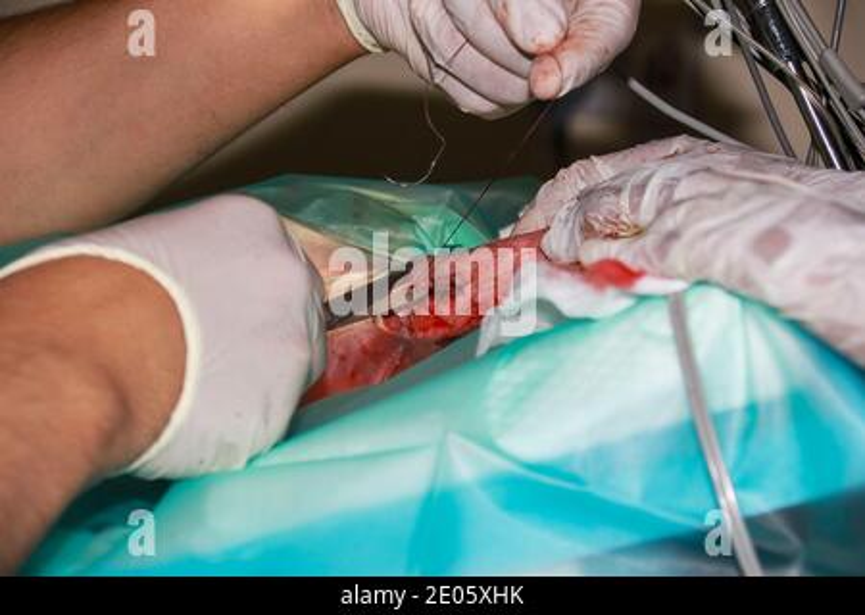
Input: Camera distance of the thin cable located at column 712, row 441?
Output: 855 mm
